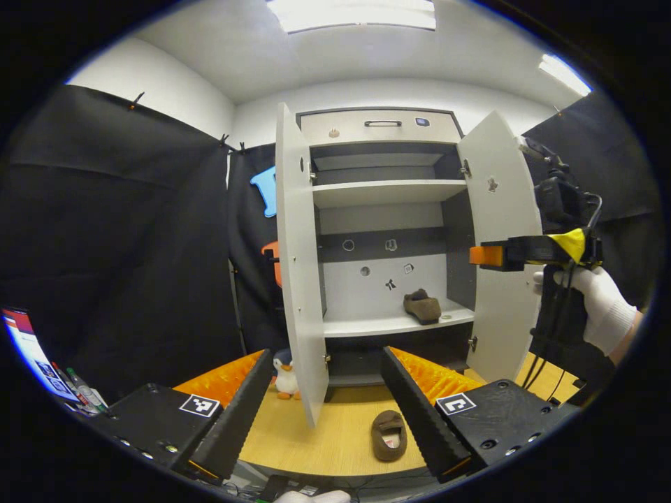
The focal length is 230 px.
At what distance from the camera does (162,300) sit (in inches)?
27.50

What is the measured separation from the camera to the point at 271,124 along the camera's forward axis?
1554mm

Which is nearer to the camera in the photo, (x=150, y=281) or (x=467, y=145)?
(x=467, y=145)

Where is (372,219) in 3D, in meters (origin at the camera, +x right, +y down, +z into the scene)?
(0.147, -0.148, 0.880)

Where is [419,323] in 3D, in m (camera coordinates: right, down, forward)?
(0.245, 0.239, 0.592)

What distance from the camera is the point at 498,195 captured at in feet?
1.42

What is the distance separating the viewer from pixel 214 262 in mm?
1031

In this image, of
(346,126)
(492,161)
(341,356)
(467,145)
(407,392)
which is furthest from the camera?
(341,356)

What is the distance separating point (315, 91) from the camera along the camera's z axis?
1556mm

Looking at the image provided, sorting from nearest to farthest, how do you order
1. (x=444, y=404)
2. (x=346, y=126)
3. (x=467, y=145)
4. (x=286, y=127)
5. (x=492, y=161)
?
(x=444, y=404)
(x=286, y=127)
(x=492, y=161)
(x=467, y=145)
(x=346, y=126)

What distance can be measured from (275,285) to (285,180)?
94.3cm

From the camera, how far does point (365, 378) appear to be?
0.61 m

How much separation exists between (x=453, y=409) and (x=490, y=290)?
0.57 m

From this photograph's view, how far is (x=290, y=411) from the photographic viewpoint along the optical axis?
21.90 inches

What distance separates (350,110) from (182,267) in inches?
38.67

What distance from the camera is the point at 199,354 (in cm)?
82.1

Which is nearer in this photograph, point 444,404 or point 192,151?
point 444,404

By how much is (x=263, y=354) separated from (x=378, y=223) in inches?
31.65

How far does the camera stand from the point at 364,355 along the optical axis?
2.537 feet

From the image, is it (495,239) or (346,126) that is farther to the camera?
(346,126)

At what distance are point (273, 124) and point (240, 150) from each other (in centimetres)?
62.4

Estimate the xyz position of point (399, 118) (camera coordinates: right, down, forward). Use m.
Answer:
(0.214, -0.505, 0.602)

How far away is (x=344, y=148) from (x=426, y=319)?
25.20 inches
